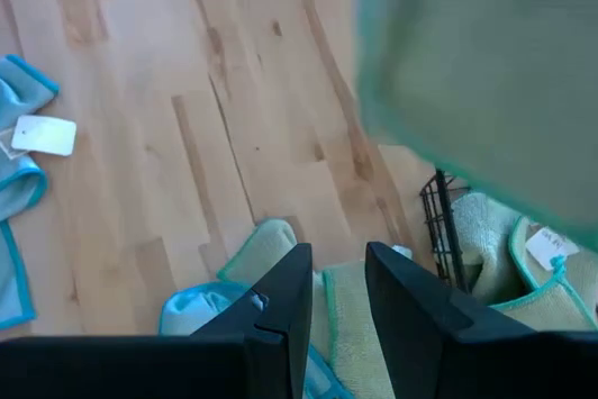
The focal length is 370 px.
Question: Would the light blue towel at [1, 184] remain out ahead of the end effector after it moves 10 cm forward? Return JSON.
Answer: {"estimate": true}

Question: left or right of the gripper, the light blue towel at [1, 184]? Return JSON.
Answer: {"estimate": "left"}

